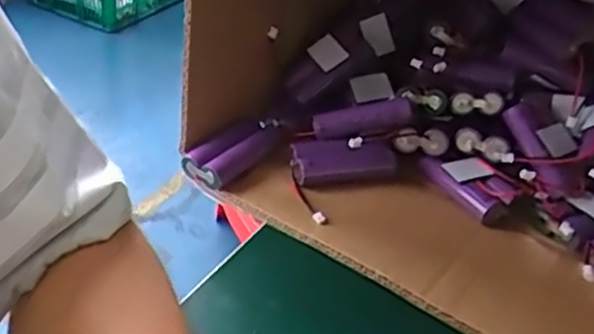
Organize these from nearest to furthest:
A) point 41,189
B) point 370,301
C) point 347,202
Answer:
point 41,189 → point 370,301 → point 347,202

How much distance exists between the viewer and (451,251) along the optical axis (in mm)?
411

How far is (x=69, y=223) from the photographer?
0.27m

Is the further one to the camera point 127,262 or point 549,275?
point 549,275

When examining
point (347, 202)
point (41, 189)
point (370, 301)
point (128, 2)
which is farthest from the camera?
point (128, 2)

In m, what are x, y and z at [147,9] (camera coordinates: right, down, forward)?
(-0.554, -0.585, 2.398)

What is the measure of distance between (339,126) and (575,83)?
162mm

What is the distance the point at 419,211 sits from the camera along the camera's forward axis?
433mm

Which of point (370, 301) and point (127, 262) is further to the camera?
point (370, 301)

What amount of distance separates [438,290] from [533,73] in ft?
0.56

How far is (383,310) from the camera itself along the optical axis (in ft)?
1.23

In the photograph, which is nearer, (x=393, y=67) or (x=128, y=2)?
(x=393, y=67)

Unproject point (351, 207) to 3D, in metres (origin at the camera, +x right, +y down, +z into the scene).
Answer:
(0.035, 0.027, 0.438)

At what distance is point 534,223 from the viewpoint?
0.43m

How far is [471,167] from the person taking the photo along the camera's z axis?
0.45 m

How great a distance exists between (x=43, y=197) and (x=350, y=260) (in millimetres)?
192

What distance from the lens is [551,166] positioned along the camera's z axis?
0.43 metres

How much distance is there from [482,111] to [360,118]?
0.09 meters

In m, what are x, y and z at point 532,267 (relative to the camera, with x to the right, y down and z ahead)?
(0.139, 0.060, 0.410)

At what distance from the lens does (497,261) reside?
41.0cm

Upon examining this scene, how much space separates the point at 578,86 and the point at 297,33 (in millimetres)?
200

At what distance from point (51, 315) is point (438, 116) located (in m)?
0.31

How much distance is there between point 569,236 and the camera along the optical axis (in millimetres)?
410
